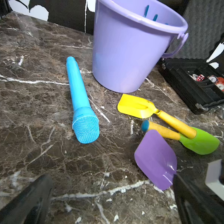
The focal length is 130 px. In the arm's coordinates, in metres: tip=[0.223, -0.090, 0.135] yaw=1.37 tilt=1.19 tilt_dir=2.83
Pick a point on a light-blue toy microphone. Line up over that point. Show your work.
Light-blue toy microphone: pixel (80, 100)
Where the gripper would land: (88, 201)
Offset right in the image ~ -0.039 m
Offset up in the image ~ 0.147 m
Image right, in the arm's axes = (cos(yaw), sin(yaw)) = (cos(1.37), sin(1.37)) = (0.199, 0.980)
Image up, in the arm's axes = (-sin(yaw), cos(yaw)) = (-0.980, 0.199)
Move = offset right * image right + offset up * image up = -0.039 * (0.199, 0.980) + 0.147 * (-0.980, 0.199) = (-0.152, -0.009) m
Target = tip + move = (0.223, -0.090) + (-0.152, -0.009) = (0.071, -0.099) m
Distance to move = sqrt((-0.152)**2 + (-0.009)**2) = 0.152 m
Already lined up (within 0.02 m)? 0.152 >= 0.02, so no
